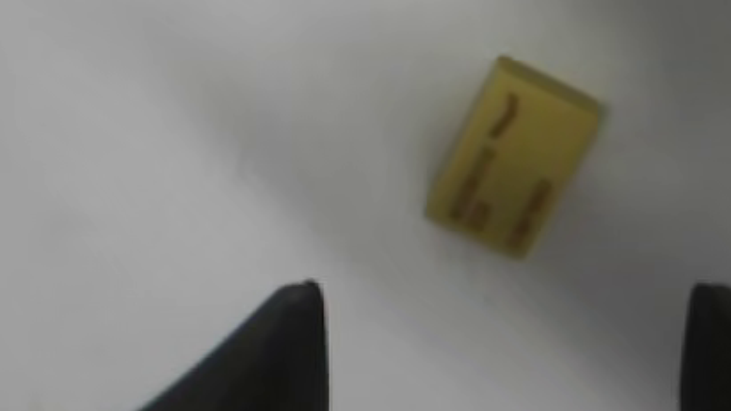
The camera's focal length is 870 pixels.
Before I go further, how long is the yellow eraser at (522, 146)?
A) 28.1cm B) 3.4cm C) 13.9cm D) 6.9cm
B
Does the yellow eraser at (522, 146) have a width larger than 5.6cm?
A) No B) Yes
A
